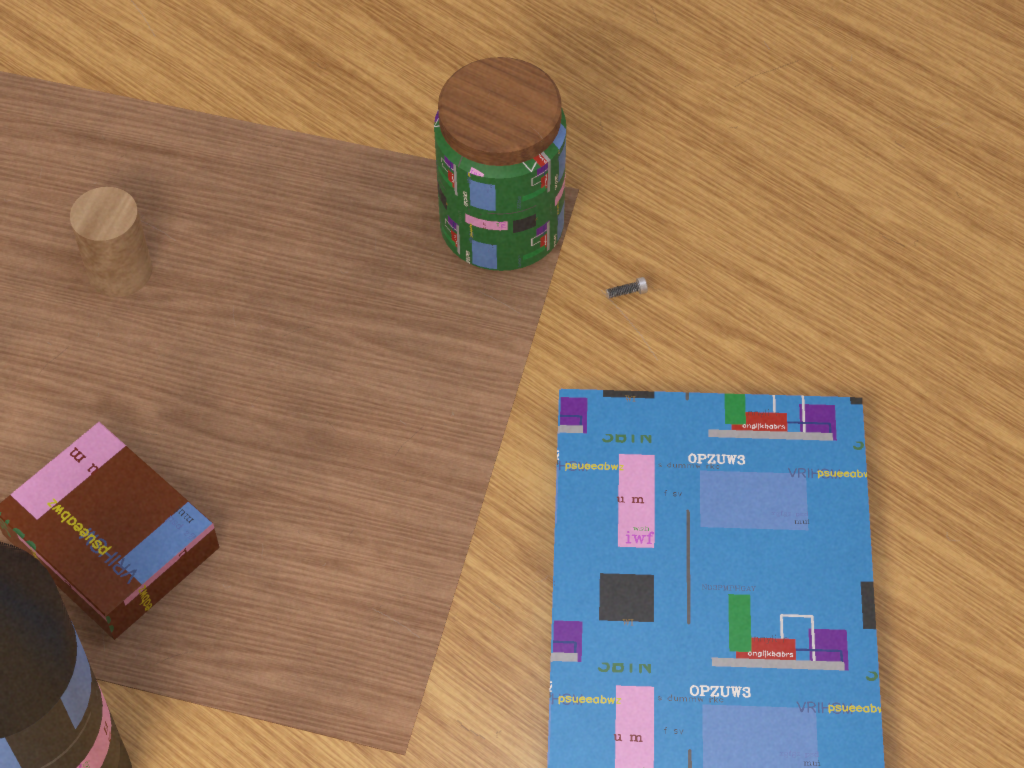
The box at (107,529) — depth, in inches?
about 41 inches
Depth check: which is nearer the camera, the point at (557,69) or the point at (592,538)?
the point at (592,538)
Which one is deeper in the image, the point at (809,741) or the bolt at (628,288)?
the bolt at (628,288)
how far is the bolt at (628,288) from the jar at (500,163) in real life
Answer in inches.
about 5 inches
